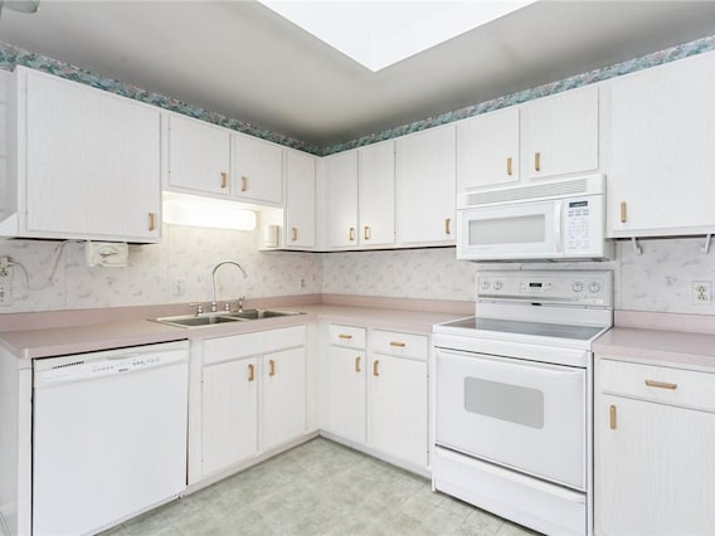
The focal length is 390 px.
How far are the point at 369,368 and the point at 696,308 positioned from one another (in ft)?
5.99

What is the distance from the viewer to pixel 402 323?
2.40 meters

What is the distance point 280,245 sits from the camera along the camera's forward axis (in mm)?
3067

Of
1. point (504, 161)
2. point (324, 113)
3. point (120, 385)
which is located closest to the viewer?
point (120, 385)

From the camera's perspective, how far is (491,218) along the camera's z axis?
2244mm

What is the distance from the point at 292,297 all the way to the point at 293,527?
1.86 m

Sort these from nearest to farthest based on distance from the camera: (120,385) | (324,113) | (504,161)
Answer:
(120,385) < (504,161) < (324,113)

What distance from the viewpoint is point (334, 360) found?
281cm

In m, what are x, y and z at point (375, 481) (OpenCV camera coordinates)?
(0.11, 1.27, 2.34)

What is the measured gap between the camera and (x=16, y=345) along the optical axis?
1.75 m

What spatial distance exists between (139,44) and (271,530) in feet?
8.36

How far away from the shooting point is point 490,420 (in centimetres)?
199

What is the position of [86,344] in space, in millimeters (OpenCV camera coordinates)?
(-1210, 341, 1815)

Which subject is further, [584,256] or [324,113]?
[324,113]

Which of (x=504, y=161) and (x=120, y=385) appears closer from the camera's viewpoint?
(x=120, y=385)

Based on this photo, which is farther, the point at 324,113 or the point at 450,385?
the point at 324,113

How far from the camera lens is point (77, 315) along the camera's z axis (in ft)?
7.56

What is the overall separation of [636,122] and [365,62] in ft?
4.68

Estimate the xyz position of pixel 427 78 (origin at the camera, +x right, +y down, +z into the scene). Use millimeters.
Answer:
(429, -1154, 2389)

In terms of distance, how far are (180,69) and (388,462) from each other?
8.93 ft

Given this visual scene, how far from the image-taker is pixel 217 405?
2317 mm

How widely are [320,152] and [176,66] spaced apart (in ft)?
5.49

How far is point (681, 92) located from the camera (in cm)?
174
